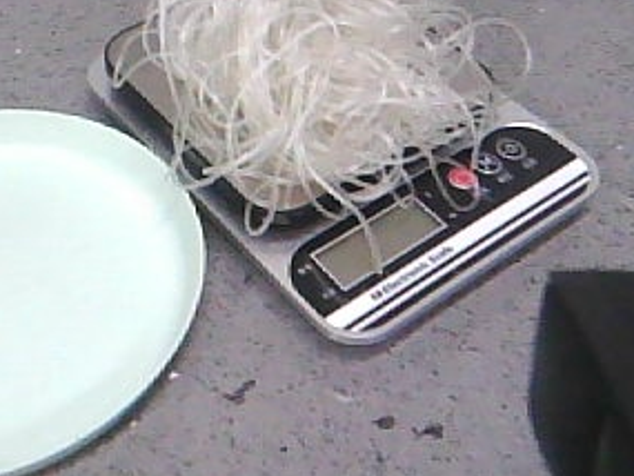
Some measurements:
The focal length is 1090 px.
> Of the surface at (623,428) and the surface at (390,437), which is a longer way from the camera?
the surface at (390,437)
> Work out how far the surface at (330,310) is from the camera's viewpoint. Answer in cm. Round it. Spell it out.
forty-two centimetres
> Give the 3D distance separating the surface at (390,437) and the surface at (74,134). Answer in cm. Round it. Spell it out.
twenty centimetres
